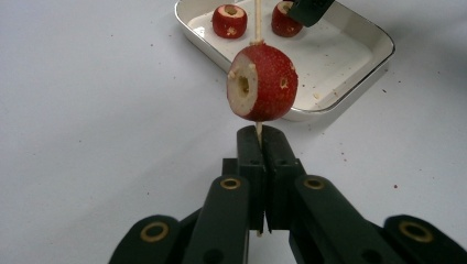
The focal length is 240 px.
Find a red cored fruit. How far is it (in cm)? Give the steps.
Location: (261, 77)
Edge pixels: (250, 120), (274, 48)
Apparent span = √((274 - 250)² + (120 - 48)²) = 76 px
Physical span ≈ 2.6 cm
Distance from the camera = focal length × physical span / apparent span = 240 × 2.6 / 76 = 8.2 cm
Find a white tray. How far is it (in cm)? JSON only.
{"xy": [337, 52], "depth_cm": 21.4}
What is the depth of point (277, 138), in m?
0.09
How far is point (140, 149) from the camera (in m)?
0.14
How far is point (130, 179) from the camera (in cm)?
12.7
